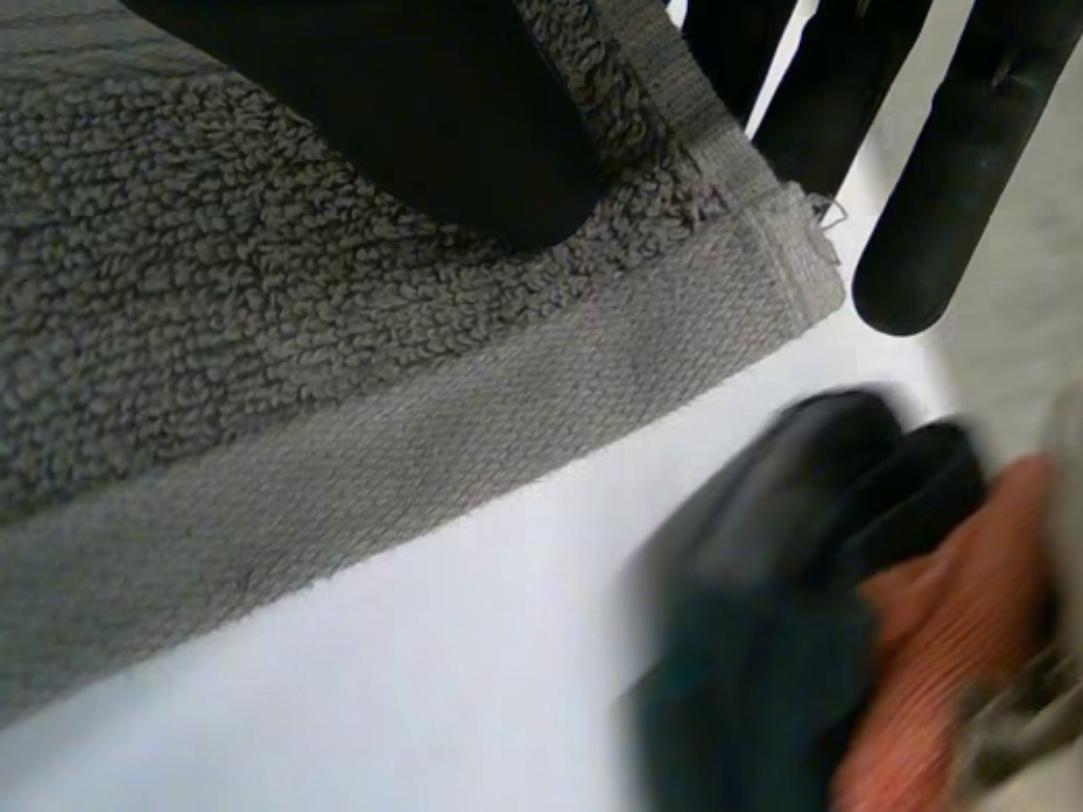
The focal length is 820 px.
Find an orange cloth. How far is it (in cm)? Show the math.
Position in the image: (959, 605)
Opposite edges: (880, 625), (1038, 646)
Apparent size = sqrt((1038 - 880)**2 + (646 - 625)**2) = 159 px
Actual size ~ 3.9 cm
Distance = focal length * actual size / apparent size = 820 * 3.9 / 159 = 20.1 cm
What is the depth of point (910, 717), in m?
0.183
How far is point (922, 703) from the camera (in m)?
0.185
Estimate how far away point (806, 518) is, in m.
0.266
